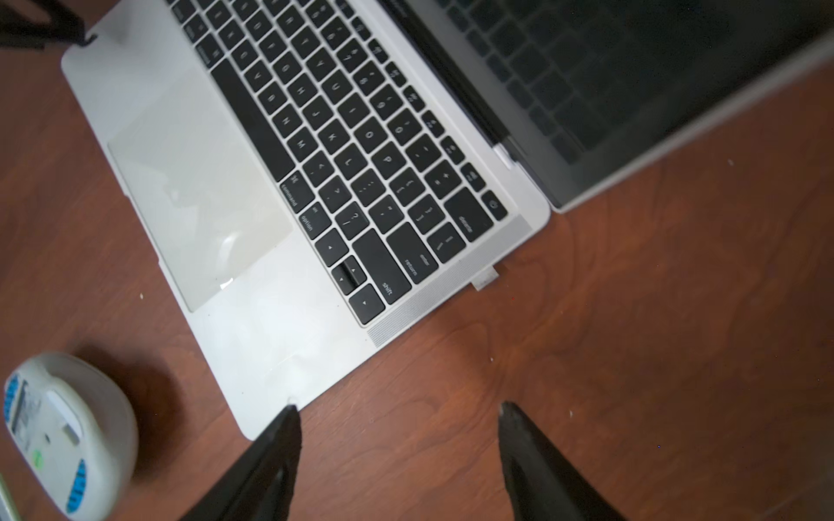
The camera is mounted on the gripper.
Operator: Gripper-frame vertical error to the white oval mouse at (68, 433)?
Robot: It's 7.0 cm down.
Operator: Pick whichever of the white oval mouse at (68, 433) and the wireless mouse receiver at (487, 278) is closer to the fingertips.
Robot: The wireless mouse receiver is nearest.
